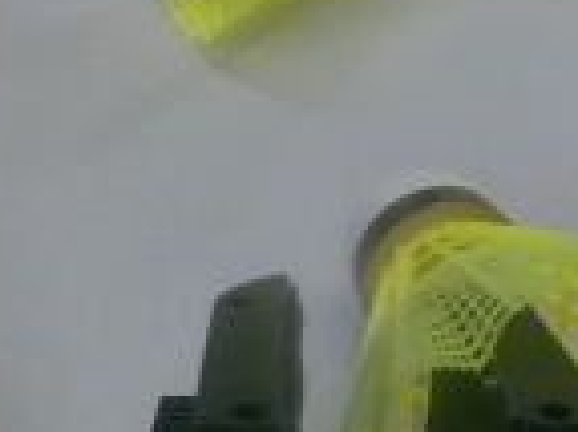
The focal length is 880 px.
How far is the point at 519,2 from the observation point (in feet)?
0.699

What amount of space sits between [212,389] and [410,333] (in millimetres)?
25

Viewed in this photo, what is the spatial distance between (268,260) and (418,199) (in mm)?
47

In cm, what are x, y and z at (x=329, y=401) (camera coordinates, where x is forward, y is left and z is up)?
(13.4, -0.6, -2.9)

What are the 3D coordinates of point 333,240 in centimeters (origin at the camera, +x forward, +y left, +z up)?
(16.9, -0.9, -0.5)

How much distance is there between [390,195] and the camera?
0.453 ft

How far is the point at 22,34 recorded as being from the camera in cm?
25.0

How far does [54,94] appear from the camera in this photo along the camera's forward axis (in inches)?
8.85

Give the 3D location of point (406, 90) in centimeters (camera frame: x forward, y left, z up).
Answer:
(19.8, -2.6, 2.7)

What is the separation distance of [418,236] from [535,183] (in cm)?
6.9

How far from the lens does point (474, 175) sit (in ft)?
0.570

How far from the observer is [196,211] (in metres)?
0.182

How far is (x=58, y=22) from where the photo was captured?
9.86 inches

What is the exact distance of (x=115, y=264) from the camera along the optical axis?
0.176 meters

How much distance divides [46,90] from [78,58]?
0.045 ft

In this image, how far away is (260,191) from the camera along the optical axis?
7.21 inches

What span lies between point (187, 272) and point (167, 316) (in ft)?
0.036
